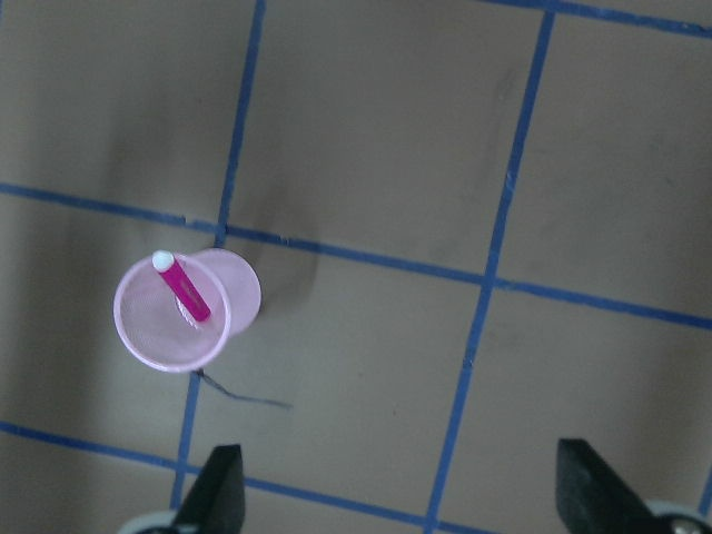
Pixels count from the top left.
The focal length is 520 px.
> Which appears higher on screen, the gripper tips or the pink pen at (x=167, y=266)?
The pink pen at (x=167, y=266).
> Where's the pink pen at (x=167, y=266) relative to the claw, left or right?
Left.
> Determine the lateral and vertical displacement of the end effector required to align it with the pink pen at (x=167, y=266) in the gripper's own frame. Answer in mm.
Left: 146 mm, up: 36 mm.
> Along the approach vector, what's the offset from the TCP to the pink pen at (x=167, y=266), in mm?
205 mm.
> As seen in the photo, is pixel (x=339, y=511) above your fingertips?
No.
